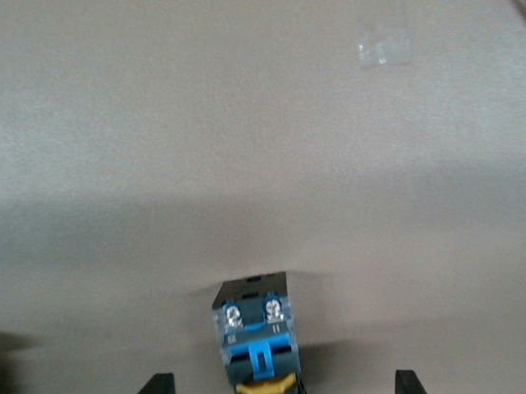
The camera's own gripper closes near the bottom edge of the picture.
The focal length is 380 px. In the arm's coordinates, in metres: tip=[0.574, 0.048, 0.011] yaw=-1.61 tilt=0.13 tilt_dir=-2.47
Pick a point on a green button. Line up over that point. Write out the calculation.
Green button: at (266, 374)
Where the gripper would land: (287, 380)
Gap right in the picture ≈ -0.008 m
Gap up in the picture ≈ 0.009 m
Picture right, in the arm's axes = (cos(yaw), sin(yaw)) = (cos(-1.61), sin(-1.61)) = (-0.039, -0.999)
Picture up, in the arm's axes = (-sin(yaw), cos(yaw)) = (0.999, -0.039)
Move = gap right · picture right + gap up · picture up = -0.008 · (-0.039, -0.999) + 0.009 · (0.999, -0.039) = (0.009, 0.008) m
New position = tip + move = (0.574, 0.048) + (0.009, 0.008) = (0.583, 0.056) m
Length of the move = √(0.009² + 0.008²) = 0.012 m
Lined up before the move (within 0.02 m)? 0.012 < 0.02, so yes
